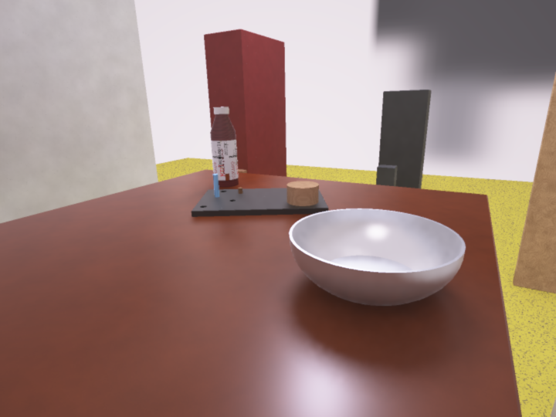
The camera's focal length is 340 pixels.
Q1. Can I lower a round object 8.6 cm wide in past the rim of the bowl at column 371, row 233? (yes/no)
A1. yes

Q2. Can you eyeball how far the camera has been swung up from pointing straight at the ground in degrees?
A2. approximately 73°

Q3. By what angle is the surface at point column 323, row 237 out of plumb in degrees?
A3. approximately 33°

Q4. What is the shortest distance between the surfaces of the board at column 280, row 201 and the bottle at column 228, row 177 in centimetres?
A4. approximately 5.6 cm

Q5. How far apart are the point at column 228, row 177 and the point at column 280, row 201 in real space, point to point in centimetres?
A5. approximately 18.3 cm

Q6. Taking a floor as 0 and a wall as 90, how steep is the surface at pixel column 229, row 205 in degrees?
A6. approximately 2°

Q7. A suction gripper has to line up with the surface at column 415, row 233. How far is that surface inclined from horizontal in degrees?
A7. approximately 69°

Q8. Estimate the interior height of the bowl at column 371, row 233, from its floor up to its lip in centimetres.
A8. approximately 4.4 cm

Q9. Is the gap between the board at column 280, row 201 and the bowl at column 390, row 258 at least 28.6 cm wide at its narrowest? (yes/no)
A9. no

